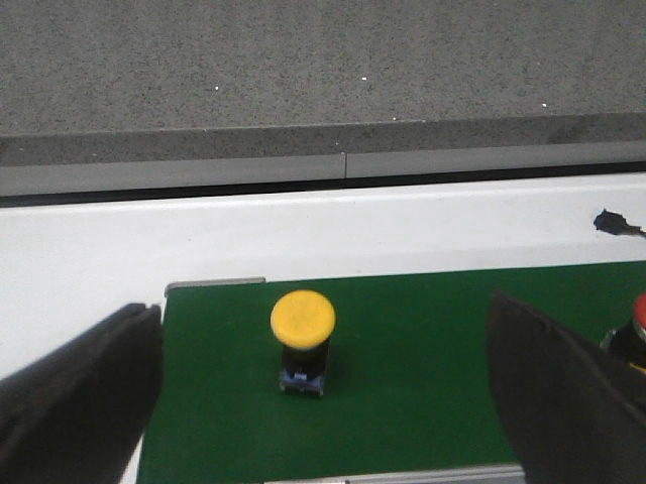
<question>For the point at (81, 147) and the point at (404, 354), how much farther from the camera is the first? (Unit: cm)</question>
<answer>14.1 cm</answer>
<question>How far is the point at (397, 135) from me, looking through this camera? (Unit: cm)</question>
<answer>50.3 cm</answer>
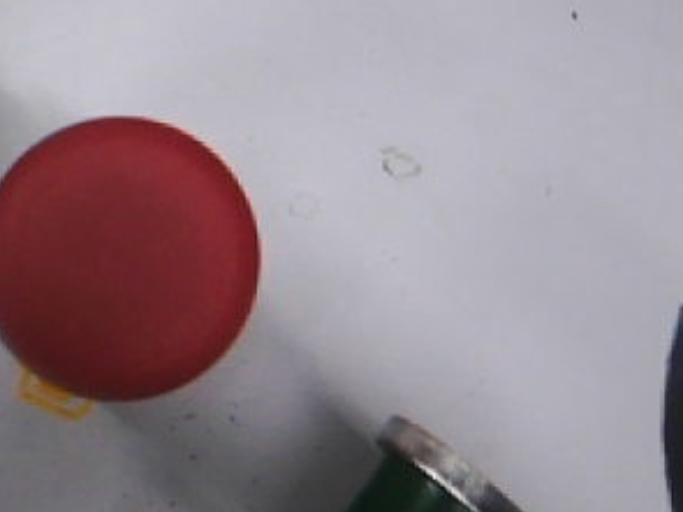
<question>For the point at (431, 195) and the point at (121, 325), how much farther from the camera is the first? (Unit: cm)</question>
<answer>9.3 cm</answer>
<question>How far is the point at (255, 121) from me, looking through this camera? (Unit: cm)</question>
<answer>23.6 cm</answer>
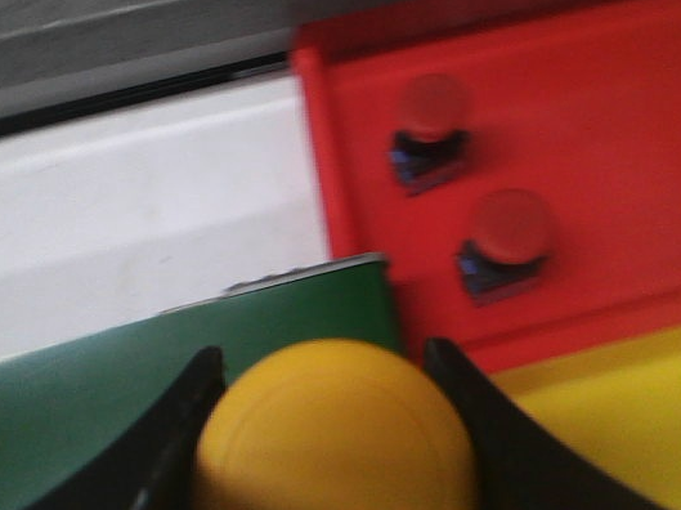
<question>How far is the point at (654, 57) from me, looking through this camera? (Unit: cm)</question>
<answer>41.8 cm</answer>
